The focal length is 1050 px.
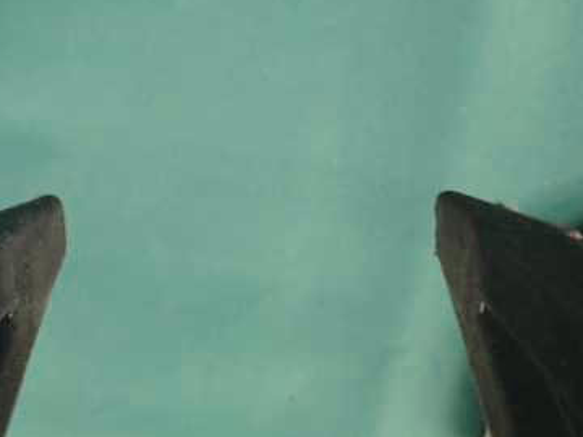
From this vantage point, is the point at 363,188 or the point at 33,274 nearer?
the point at 33,274

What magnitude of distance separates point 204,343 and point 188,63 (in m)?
0.103

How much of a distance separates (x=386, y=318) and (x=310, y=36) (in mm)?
105

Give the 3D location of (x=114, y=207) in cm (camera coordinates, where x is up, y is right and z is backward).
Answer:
(0.4, -6.2, -36.6)

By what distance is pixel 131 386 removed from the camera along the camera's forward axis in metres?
0.390

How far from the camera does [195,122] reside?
0.355 meters

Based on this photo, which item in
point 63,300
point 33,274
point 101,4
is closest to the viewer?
point 33,274

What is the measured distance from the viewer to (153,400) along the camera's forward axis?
1.285 ft

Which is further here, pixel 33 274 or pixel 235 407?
pixel 235 407

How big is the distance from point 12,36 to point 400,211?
144mm

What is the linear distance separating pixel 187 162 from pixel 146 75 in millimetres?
33

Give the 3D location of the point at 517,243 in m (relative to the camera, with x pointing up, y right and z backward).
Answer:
(-0.003, 0.027, -0.128)

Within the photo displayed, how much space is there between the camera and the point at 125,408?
0.393 m

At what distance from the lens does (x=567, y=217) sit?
0.365 meters

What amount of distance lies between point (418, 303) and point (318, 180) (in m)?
0.058

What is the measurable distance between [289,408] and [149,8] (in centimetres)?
15.5

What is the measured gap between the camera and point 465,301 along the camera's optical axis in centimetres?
15.2

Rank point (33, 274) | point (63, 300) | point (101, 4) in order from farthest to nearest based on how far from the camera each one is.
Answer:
1. point (63, 300)
2. point (101, 4)
3. point (33, 274)

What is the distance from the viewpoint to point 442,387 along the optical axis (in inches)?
15.28

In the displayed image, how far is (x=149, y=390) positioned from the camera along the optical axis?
39.0 cm

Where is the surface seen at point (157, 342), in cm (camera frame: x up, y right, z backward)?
(-4.5, -4.9, -38.3)

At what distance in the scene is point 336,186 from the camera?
363 mm
